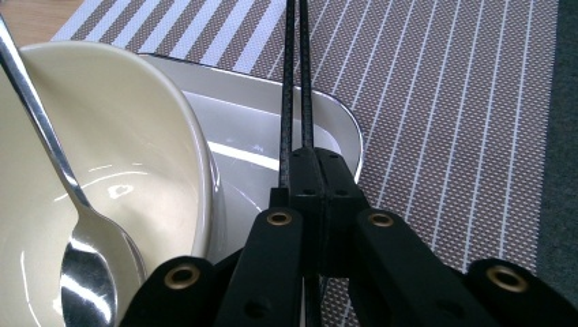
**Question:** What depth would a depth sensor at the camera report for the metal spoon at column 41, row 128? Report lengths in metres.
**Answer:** 0.102

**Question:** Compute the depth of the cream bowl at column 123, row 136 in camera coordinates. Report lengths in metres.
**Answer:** 0.122

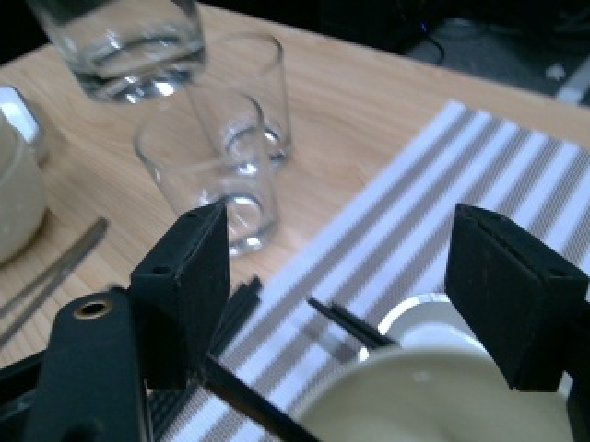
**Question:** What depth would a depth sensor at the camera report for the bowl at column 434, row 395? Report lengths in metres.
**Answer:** 0.157

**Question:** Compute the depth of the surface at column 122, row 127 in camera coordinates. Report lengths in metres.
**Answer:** 0.387

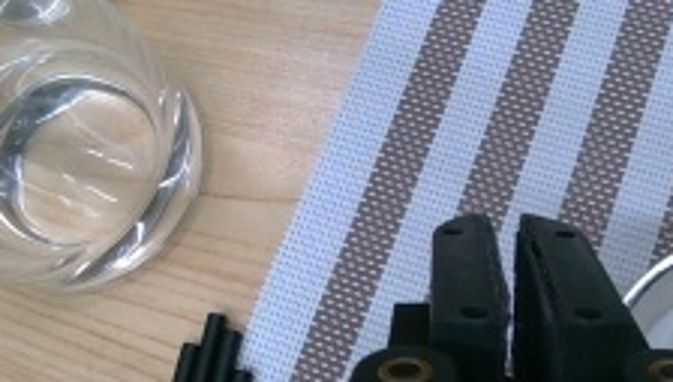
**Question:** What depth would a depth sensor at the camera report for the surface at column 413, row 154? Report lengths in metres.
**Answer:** 0.158

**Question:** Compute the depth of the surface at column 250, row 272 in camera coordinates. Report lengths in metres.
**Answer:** 0.161

